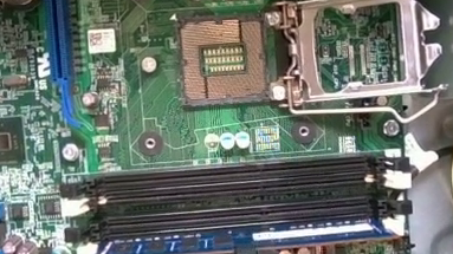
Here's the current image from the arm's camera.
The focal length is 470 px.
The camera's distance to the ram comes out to 0.21 metres.
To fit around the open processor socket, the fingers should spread 0.04 metres.
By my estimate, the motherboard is 0.23 metres from the camera.
